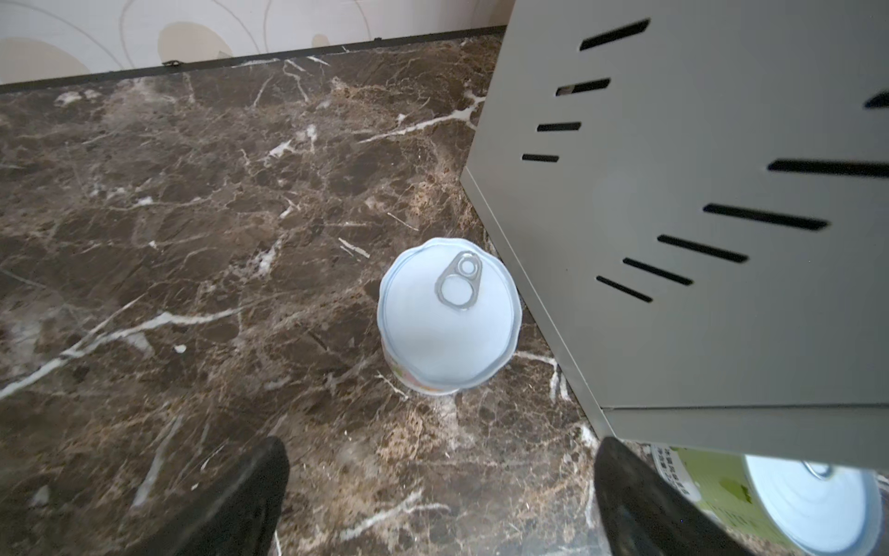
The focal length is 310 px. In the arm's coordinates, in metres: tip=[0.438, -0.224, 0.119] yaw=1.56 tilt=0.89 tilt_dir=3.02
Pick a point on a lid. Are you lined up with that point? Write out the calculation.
Lid: at (449, 311)
Spot straight below the gripper: (413, 442)
Gap right in the image ≈ 0.012 m
Gap up in the image ≈ 0.058 m
Image right, in the arm's axes = (cos(yaw), sin(yaw)) = (cos(1.56), sin(1.56)) = (0.011, 1.000)
Image up, in the arm's axes = (-sin(yaw), cos(yaw)) = (-1.000, 0.011)
Move = gap right * image right + gap up * image up = 0.012 * (0.011, 1.000) + 0.058 * (-1.000, 0.011) = (-0.058, 0.013) m
Goal = tip + move = (0.438, -0.224) + (-0.058, 0.013) = (0.380, -0.211) m
Distance to move = sqrt((-0.058)^2 + 0.013^2) = 0.059 m
Lined up (within 0.02 m)? 0.059 >= 0.02, so no
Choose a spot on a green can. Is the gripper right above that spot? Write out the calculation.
Green can: at (742, 483)
Spot straight below the gripper: (413, 442)
Gap right in the image ≈ 0.161 m
Gap up in the image ≈ -0.017 m
Image right, in the arm's axes = (cos(yaw), sin(yaw)) = (cos(1.56), sin(1.56)) = (0.011, 1.000)
Image up, in the arm's axes = (-sin(yaw), cos(yaw)) = (-1.000, 0.011)
Move = gap right * image right + gap up * image up = 0.161 * (0.011, 1.000) + (-0.017) * (-1.000, 0.011) = (0.019, 0.161) m
Goal = tip + move = (0.438, -0.224) + (0.019, 0.161) = (0.457, -0.063) m
Distance to move = sqrt(0.019^2 + 0.161^2) = 0.162 m
Lined up (within 0.02 m)? 0.162 >= 0.02, so no
